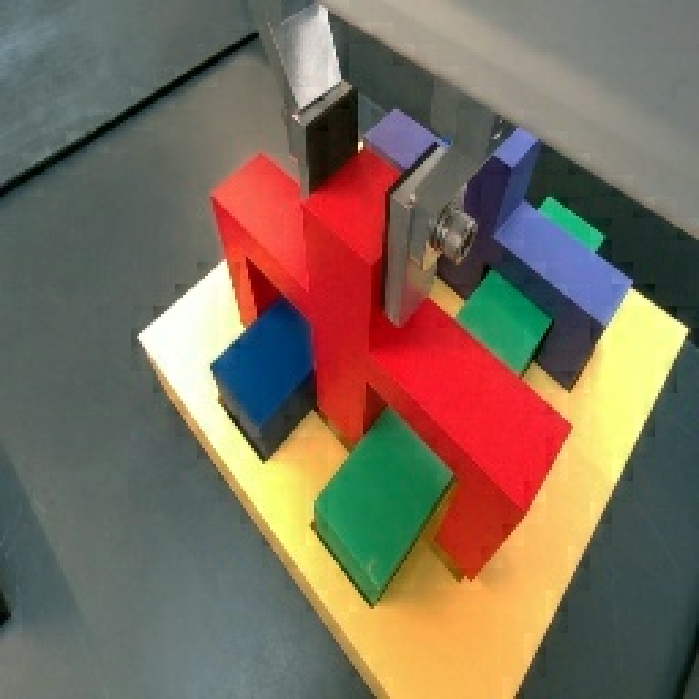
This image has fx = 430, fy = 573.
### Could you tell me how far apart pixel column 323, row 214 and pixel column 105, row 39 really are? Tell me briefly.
~0.403 meters

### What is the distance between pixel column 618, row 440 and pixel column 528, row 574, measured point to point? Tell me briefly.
0.077 meters

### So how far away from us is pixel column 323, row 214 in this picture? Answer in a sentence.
It's 0.131 meters away.

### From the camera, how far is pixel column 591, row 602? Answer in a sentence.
That's 0.236 meters.

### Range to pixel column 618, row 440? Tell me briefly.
Estimated at 0.219 meters.

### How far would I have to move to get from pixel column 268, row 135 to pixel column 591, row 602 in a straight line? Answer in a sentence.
That's roughly 0.377 meters.

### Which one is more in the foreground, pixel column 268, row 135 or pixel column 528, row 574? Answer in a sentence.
The nearer one is pixel column 528, row 574.

